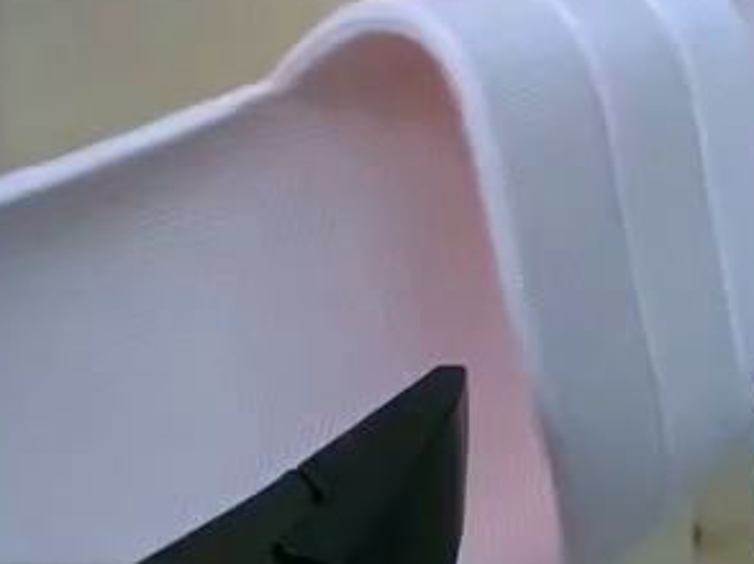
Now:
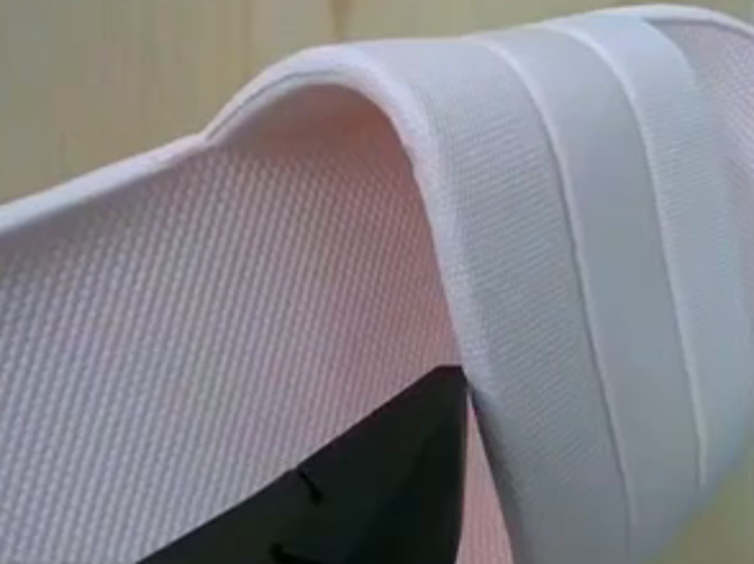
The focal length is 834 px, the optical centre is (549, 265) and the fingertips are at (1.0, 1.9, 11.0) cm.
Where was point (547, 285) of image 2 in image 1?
[592, 241]
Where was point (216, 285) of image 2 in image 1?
[279, 230]
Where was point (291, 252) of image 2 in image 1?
[350, 197]
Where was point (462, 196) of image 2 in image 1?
[510, 152]
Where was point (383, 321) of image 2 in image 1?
[440, 265]
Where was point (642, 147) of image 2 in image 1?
[690, 102]
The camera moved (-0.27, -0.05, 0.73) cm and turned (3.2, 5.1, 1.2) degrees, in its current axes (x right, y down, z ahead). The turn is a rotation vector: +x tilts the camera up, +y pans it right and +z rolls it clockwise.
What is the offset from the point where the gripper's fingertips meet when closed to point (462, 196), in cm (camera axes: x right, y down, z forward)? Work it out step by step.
Same point in image 1: (510, 152)
Lens distortion: small, but the point shifts too little to triangulate reliably
Depth ≈ 10.5 cm
Right of the camera = (x - centre x) × depth / focal length = (462 - 549) × 10.5 / 834 = -1.1 cm
Down from the camera = (y - centre y) × depth / focal length = (196 - 265) × 10.5 / 834 = -0.9 cm
From the fingertips = (right, down, depth) - fingertips = (-1.1, -0.9, 10.5) - (1.0, 1.9, 11.0) = (-2.1, -2.8, -0.5) cm
Between the fingers? no
